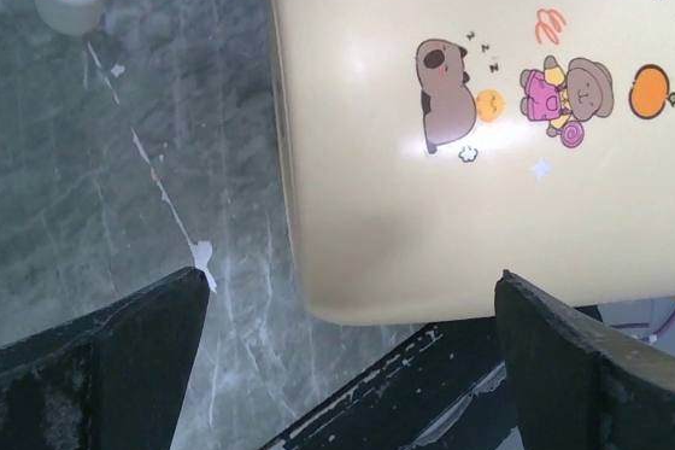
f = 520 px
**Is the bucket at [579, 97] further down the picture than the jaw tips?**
No.

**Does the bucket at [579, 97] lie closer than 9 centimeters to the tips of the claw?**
No.

